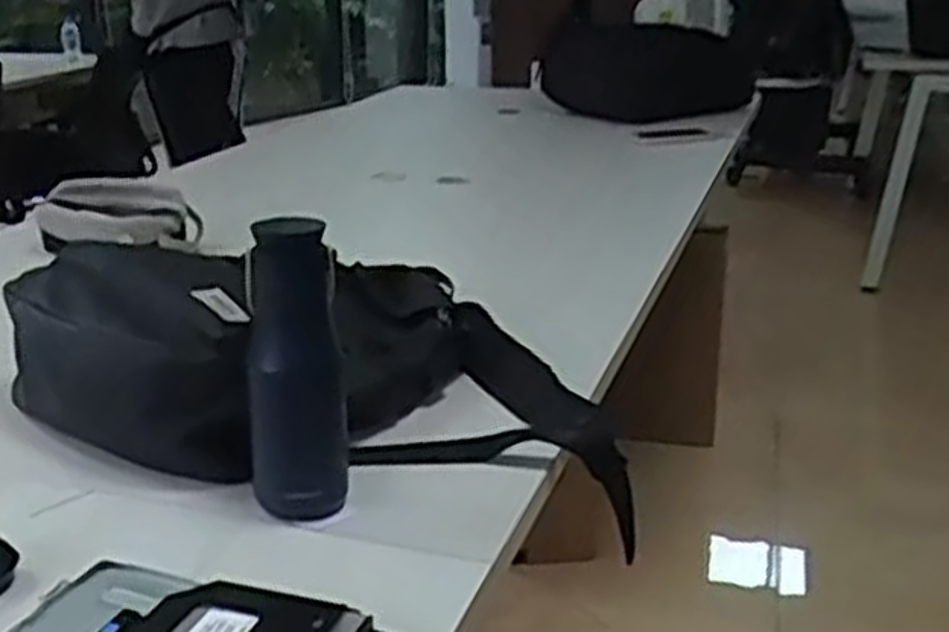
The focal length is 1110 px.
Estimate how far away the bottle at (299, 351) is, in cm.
80.9
